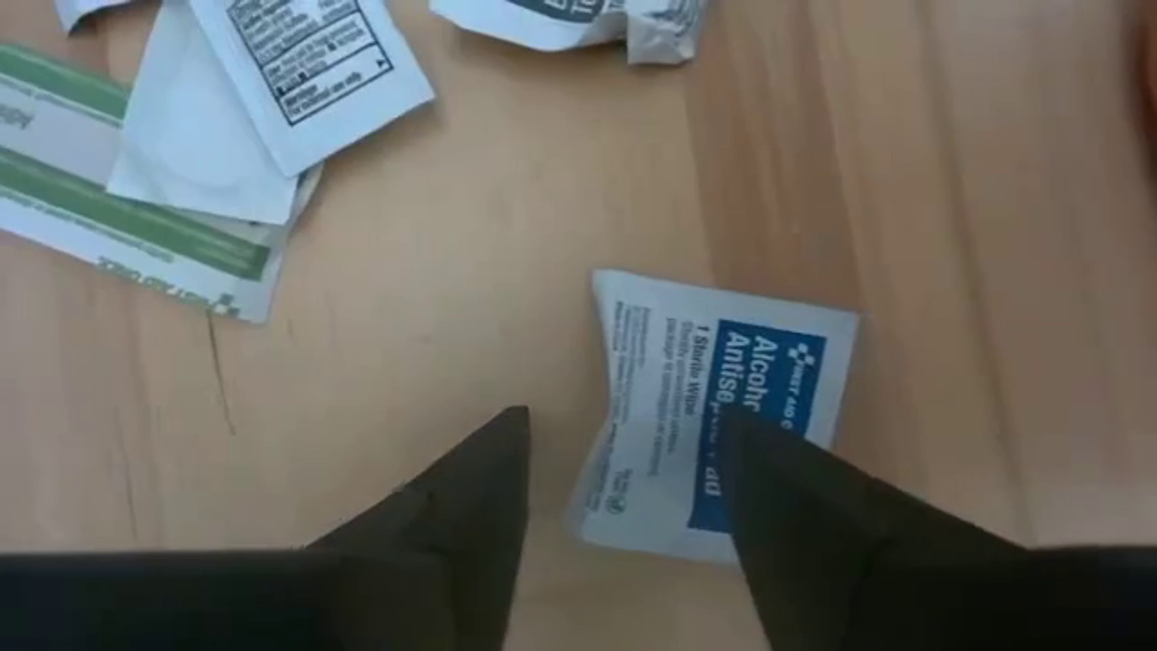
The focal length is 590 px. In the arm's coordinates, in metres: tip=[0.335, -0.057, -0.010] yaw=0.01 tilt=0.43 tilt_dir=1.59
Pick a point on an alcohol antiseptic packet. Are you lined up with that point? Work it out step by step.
Alcohol antiseptic packet: pixel (713, 416)
Going straight down, the gripper lands at: (630, 427)
Gap right in the picture ≈ 0.015 m
Gap up in the picture ≈ 0.002 m
Picture right, in the arm's axes = (cos(yaw), sin(yaw)) = (cos(0.01), sin(0.01)) = (1.000, 0.010)
Picture up, in the arm's axes = (-sin(yaw), cos(yaw)) = (-0.010, 1.000)
Move = gap right * picture right + gap up * picture up = 0.015 * (1.000, 0.010) + 0.002 * (-0.010, 1.000) = (0.015, 0.002) m
New position = tip + move = (0.335, -0.057) + (0.015, 0.002) = (0.350, -0.055) m
Distance to move = sqrt(0.015^2 + 0.002^2) = 0.015 m
Lined up (within 0.02 m)? 0.015 < 0.02, so yes
